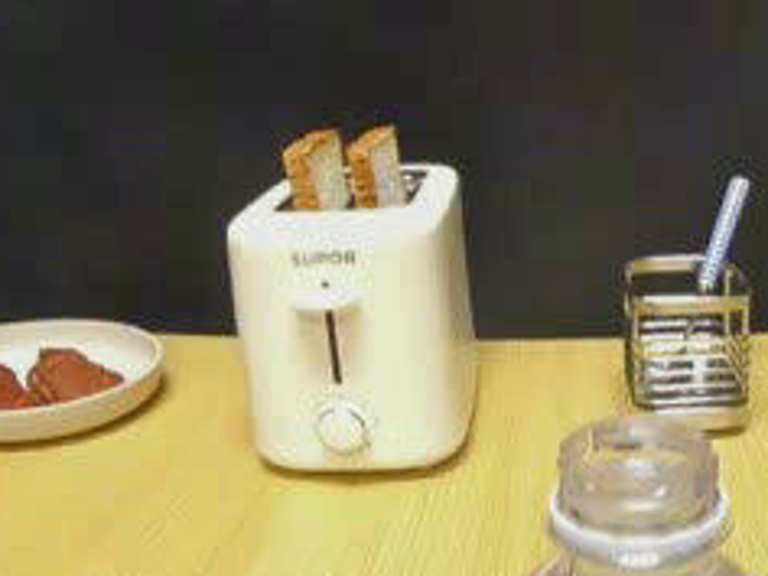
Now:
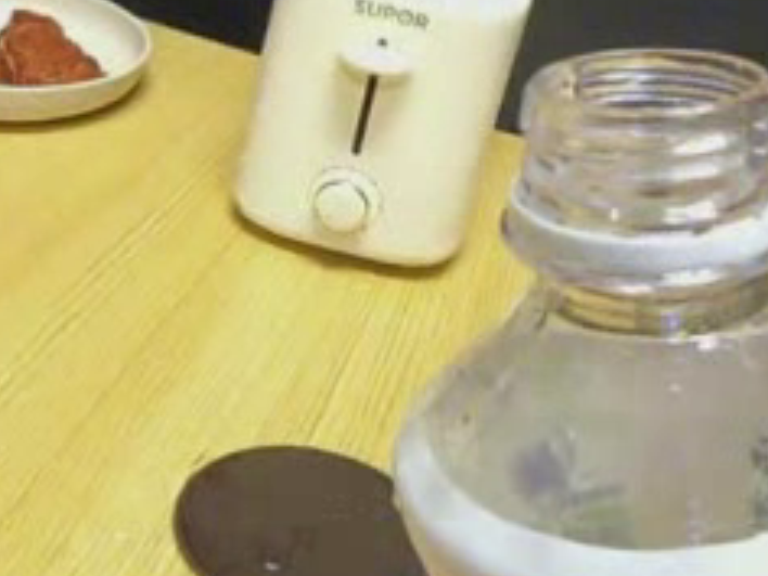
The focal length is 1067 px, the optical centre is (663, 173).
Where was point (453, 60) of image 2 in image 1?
[393, 283]
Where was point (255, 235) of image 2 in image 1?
[280, 475]
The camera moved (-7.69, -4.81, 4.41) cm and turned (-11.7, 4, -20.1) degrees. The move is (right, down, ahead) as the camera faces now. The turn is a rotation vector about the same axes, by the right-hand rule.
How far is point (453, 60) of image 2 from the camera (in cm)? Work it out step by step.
Same point in image 1: (393, 283)
Lens distortion: too large to triangulate
Depth by eye: about 51.2 cm
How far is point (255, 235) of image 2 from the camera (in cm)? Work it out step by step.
Same point in image 1: (280, 475)
Lens distortion: too large to triangulate
Depth by eye: about 51.7 cm
